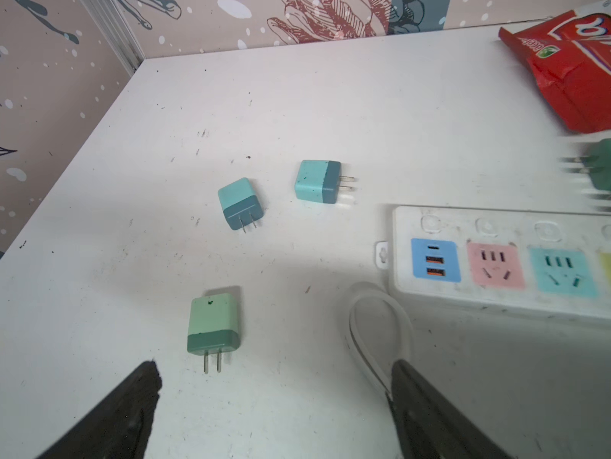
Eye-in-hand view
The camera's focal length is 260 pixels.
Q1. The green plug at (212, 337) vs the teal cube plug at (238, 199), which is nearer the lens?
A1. Closer: the green plug

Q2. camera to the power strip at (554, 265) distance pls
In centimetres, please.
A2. Looks like 19.3 cm.

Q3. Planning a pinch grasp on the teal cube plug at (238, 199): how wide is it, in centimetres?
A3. 4.1 cm wide.

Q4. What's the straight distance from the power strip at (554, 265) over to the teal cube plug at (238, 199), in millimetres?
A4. 274 mm

